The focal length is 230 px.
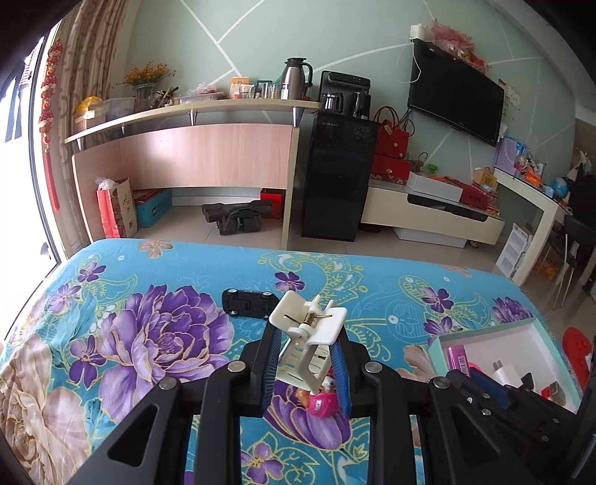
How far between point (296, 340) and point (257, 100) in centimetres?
85.6

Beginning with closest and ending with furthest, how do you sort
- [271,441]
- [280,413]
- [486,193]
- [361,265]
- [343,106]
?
[271,441] → [280,413] → [361,265] → [343,106] → [486,193]

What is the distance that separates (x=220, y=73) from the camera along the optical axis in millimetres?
1018

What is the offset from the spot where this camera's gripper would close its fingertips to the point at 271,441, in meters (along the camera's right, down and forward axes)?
(-0.028, 0.126, 0.030)

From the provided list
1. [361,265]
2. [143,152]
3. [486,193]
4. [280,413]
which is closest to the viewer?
[280,413]

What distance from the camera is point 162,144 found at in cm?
109.4

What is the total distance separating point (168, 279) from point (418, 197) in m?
1.379

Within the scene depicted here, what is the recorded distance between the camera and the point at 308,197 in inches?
47.23

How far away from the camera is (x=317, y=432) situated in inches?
6.80

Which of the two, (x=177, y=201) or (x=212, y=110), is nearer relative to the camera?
(x=212, y=110)

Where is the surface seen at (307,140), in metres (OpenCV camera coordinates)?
(0.035, -0.759, 1.276)

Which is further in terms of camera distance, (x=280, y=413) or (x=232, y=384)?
(x=280, y=413)

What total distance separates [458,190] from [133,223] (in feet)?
6.994

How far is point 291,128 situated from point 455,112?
1.167 m

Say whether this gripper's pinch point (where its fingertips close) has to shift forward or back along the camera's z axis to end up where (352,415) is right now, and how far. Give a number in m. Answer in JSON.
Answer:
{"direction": "back", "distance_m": 0.069}

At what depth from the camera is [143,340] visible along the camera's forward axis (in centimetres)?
21.8

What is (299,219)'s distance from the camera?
58.93 inches

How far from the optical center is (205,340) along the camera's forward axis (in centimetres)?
23.9

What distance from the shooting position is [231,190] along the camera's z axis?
1469mm

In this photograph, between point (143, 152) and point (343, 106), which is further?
point (143, 152)

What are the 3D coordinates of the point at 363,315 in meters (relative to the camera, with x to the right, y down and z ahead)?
(0.083, 0.071, 0.296)

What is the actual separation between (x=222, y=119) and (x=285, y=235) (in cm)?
95.0

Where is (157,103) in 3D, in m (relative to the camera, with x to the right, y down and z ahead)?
(-0.955, -1.053, 1.003)

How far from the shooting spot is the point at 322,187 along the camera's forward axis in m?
1.164

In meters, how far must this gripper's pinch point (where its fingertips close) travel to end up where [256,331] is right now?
0.149

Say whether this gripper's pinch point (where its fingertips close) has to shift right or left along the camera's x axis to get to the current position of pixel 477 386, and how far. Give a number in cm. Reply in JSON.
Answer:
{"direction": "right", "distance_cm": 12.8}

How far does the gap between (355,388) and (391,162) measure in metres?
1.477
